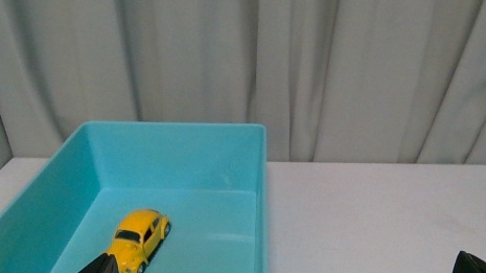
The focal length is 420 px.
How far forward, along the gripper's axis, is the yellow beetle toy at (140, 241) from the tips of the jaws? 25.9 centimetres
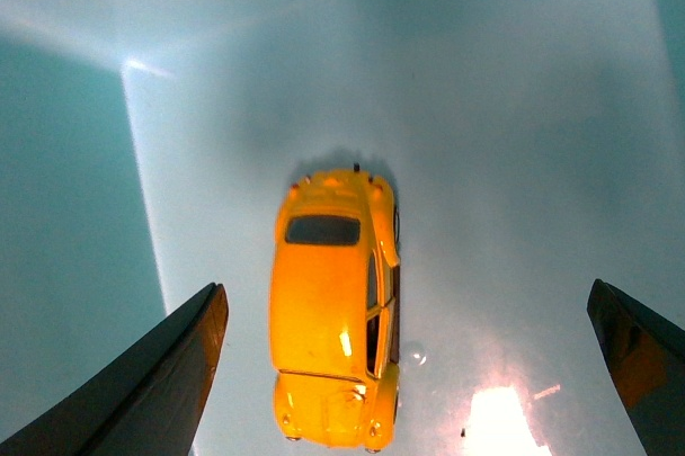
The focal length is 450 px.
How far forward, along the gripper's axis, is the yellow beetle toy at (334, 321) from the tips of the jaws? 2.6 centimetres
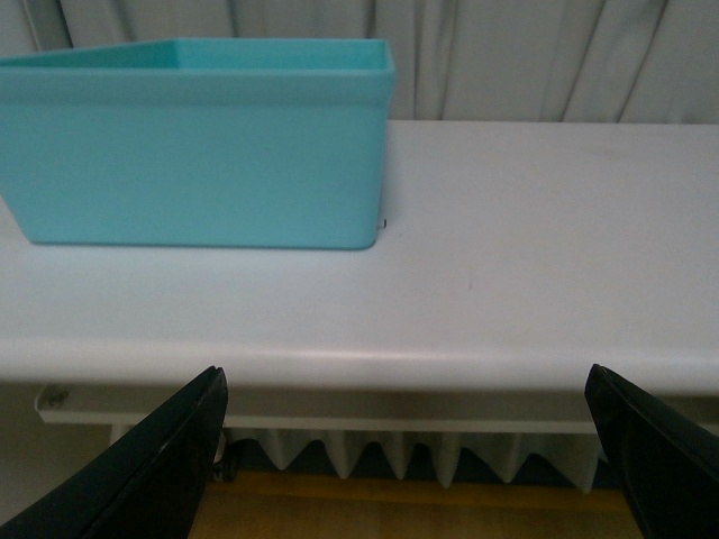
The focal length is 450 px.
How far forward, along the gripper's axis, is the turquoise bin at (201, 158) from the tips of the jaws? 19.8 centimetres
